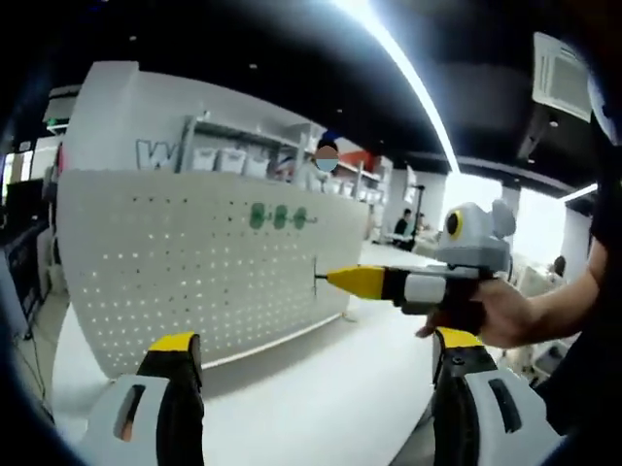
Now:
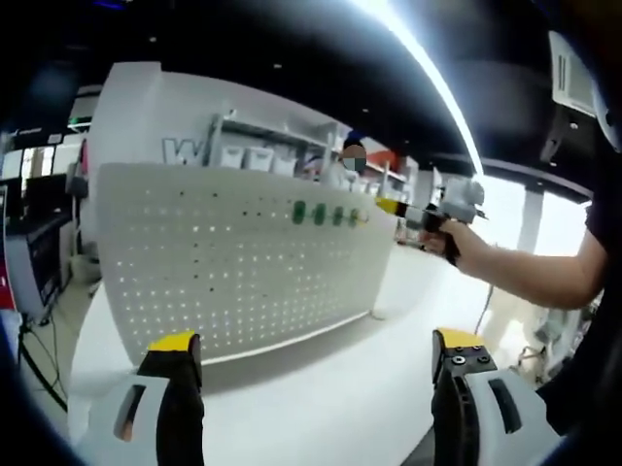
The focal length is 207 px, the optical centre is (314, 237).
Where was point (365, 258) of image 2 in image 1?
[339, 259]
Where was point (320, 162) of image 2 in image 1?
[293, 163]
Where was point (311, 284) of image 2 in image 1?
[284, 288]
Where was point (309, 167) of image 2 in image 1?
[282, 168]
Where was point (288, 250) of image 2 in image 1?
[260, 255]
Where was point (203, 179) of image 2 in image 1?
[173, 184]
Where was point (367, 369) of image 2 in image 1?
[347, 370]
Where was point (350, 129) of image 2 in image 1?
[324, 130]
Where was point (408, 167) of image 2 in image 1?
[382, 166]
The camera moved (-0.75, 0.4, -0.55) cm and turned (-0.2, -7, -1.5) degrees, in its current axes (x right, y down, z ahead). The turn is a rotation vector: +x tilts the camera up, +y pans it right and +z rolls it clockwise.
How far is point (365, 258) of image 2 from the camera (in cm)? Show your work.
Same point in image 1: (339, 259)
Lens distortion: small
Corrected for the turn = (339, 259) rotated by (0.2, 7, 1.5) degrees = (365, 260)
Parallax in y = 260 - 258 = 2 px, too small to triangulate
Depth by eye ≈ 54.6 cm
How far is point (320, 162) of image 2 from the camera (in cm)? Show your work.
Same point in image 1: (293, 163)
Lens distortion: small
Corrected for the turn = (293, 163) rotated by (0.2, 7, 1.5) degrees = (320, 162)
Parallax in x = 320 - 320 = 0 px, too small to triangulate
Depth by eye ≈ 307.0 cm
